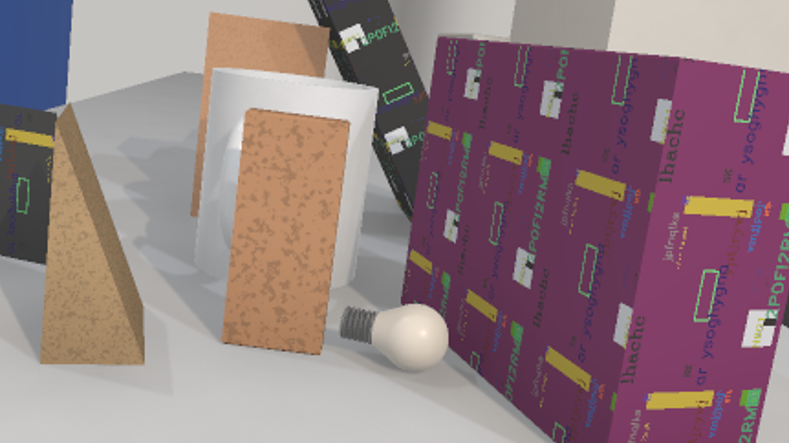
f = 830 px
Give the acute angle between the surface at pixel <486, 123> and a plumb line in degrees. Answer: around 0°
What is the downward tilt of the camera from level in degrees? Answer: around 12°
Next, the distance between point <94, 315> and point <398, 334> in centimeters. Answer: around 9.9 cm
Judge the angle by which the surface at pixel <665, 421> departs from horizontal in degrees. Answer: around 90°
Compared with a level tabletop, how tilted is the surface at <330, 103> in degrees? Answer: around 90°
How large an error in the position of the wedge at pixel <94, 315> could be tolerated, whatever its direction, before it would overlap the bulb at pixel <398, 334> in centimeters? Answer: around 6.7 cm
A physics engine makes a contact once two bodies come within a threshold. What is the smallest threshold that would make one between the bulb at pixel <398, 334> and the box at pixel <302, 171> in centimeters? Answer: around 0.5 cm
